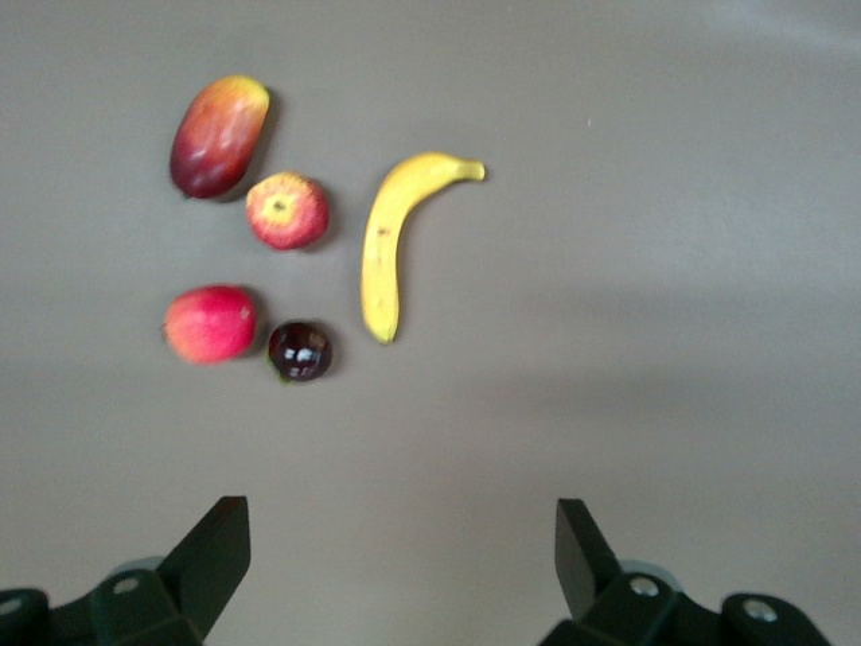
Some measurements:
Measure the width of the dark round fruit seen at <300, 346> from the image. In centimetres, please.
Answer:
Probably around 5.8 centimetres.
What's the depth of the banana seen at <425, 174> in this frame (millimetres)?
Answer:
Maybe 473 millimetres.
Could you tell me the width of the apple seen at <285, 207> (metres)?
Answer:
I'd say 0.071 metres.
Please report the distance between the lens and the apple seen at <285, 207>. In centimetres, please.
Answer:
I'd estimate 45.2 centimetres.
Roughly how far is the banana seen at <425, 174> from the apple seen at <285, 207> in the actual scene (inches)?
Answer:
It comes to 5.0 inches.
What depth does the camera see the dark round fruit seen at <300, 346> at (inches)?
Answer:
I'd say 18.9 inches.
